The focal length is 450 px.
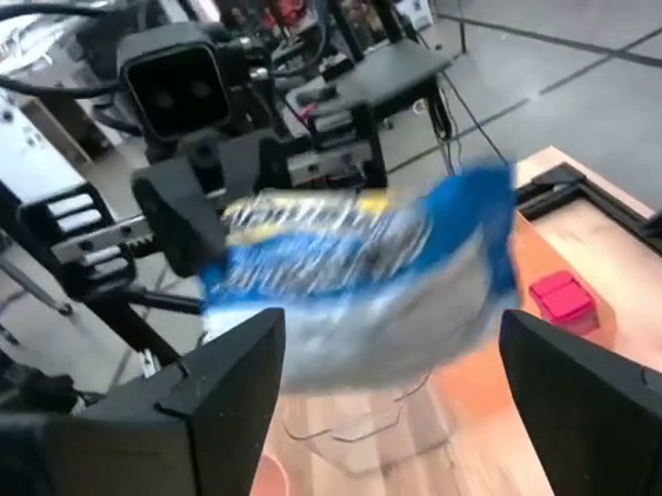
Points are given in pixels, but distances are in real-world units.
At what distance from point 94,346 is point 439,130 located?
2835mm

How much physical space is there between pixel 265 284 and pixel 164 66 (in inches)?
5.30

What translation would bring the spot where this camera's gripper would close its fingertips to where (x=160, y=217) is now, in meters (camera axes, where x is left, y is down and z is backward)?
(0.096, -0.034, -0.108)

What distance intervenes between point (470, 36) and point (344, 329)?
17.272 ft

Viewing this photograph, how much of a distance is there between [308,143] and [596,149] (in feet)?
8.022

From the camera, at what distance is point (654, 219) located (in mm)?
528

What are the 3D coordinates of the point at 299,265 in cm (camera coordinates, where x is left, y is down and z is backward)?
(1.0, 0.6, -14.6)

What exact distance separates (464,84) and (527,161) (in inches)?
127.08

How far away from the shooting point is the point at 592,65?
2920mm

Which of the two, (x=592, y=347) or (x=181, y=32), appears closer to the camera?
(x=592, y=347)

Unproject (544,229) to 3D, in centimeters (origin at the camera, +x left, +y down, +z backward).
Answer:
(-32.1, -2.8, -65.8)

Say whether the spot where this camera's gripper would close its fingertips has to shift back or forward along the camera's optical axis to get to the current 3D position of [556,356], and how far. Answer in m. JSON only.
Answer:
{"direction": "back", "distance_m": 0.029}

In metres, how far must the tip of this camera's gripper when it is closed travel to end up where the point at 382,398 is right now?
0.496

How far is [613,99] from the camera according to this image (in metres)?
2.490

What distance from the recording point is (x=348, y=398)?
597 millimetres

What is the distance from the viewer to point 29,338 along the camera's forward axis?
152.33 inches

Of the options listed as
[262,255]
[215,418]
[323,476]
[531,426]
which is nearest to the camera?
[215,418]

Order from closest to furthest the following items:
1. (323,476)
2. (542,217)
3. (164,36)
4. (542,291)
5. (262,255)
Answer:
(262,255) → (164,36) → (542,291) → (323,476) → (542,217)

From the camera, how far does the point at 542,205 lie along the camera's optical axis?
0.680 metres

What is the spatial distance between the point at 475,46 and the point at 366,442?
4.652 metres

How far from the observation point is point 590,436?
0.230 feet

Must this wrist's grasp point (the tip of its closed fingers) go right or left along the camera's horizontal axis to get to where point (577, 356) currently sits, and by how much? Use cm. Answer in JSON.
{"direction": "right", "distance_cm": 2.7}

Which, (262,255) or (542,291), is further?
(542,291)

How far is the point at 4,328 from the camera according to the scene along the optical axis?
3.980 metres

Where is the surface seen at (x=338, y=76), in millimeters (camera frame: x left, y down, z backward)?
(-26, -543, -1424)

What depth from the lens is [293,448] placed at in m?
0.581

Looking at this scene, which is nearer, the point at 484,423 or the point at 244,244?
the point at 244,244
